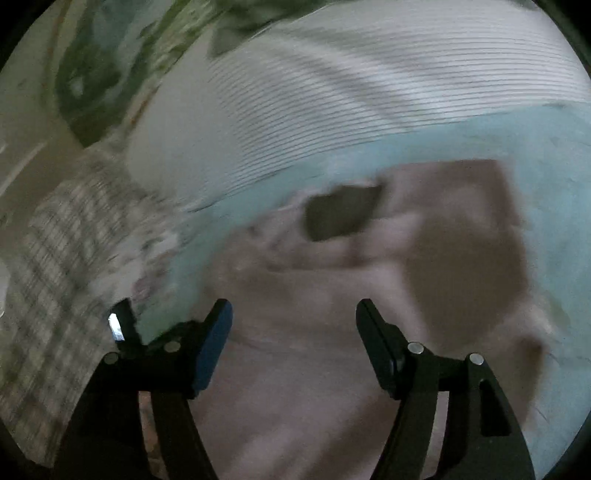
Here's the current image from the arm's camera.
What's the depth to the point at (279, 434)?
0.159 m
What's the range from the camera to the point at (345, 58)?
0.273 m
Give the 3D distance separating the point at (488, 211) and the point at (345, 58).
0.315 m
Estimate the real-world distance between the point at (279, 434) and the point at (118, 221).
0.773 m
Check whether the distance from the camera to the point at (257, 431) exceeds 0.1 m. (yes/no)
Yes
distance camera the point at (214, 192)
0.570 m
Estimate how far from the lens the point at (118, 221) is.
0.597 m
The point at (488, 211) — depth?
0.160 m
